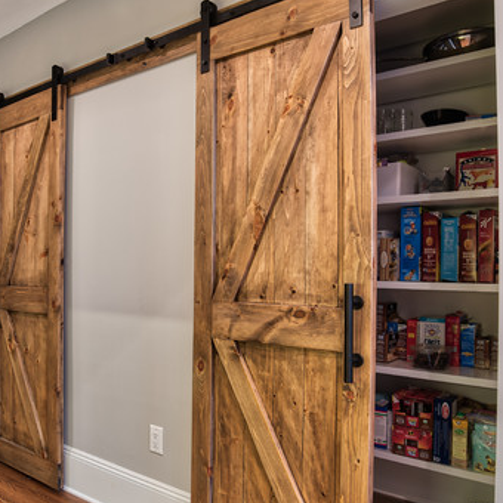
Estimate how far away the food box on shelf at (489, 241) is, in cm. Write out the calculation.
Edge pixels: (487, 209), (487, 283)
True size: about 32.1 cm
Apparent size = 283 - 209 = 74 px
Focal length: about 530 px
Depth = focal length * true size / apparent size = 530 * 32.1 / 74 = 229.9 cm
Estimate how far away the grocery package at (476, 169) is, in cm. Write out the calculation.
Edge pixels: (455, 169), (498, 169)
True size: about 19.4 cm
Apparent size = 498 - 455 = 43 px
Depth = focal length * true size / apparent size = 530 * 19.4 / 43 = 239.1 cm
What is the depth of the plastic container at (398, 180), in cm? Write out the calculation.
Edge pixels: (377, 179), (419, 179)
True size: about 19.8 cm
Apparent size = 419 - 377 = 42 px
Depth = focal length * true size / apparent size = 530 * 19.8 / 42 = 249.9 cm
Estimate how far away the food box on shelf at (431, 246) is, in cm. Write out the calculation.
Edge pixels: (431, 210), (430, 282)
True size: about 33.1 cm
Apparent size = sqrt((431 - 430)^2 + (282 - 210)^2) = 72 px
Depth = focal length * true size / apparent size = 530 * 33.1 / 72 = 243.7 cm
